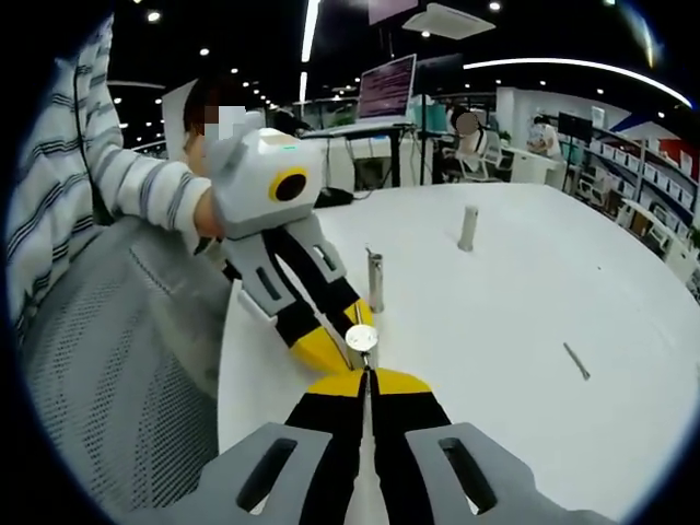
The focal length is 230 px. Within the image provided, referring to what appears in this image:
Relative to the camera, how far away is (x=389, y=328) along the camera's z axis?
216 millimetres

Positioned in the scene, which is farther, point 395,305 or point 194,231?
point 395,305

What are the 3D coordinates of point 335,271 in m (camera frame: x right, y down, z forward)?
(-0.020, 0.003, 0.176)

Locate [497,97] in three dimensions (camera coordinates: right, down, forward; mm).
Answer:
(3305, -4141, 3747)

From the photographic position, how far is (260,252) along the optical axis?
0.151m

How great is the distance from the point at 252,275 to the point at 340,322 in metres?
0.070

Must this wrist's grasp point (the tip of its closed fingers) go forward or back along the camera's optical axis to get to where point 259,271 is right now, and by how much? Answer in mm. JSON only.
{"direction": "forward", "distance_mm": 21}

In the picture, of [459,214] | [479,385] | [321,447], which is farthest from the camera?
[459,214]

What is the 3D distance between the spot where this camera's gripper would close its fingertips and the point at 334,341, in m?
0.033

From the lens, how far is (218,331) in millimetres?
227

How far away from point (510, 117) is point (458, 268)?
20.037 ft

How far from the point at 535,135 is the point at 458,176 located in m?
3.546

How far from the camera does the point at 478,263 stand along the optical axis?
29.6 centimetres

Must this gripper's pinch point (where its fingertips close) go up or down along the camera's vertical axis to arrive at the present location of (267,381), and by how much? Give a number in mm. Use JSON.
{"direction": "down", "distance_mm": 35}

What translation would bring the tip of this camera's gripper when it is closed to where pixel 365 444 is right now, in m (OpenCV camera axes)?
(-0.001, 0.060, 0.001)

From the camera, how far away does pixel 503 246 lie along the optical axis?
13.01 inches

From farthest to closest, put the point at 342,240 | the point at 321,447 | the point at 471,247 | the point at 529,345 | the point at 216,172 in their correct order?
the point at 342,240
the point at 471,247
the point at 529,345
the point at 216,172
the point at 321,447

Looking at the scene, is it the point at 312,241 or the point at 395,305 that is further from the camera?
the point at 395,305

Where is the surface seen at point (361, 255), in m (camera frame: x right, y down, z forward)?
(0.001, -0.018, 0.326)

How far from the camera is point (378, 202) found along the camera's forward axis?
19.77 inches

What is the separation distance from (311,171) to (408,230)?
0.273 m

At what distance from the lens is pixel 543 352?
16.6 centimetres

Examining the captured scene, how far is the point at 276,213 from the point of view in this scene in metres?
0.147

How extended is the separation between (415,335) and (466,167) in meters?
2.374

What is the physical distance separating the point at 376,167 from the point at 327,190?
201.3 cm

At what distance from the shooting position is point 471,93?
3.943 m

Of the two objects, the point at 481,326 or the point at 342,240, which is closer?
the point at 481,326
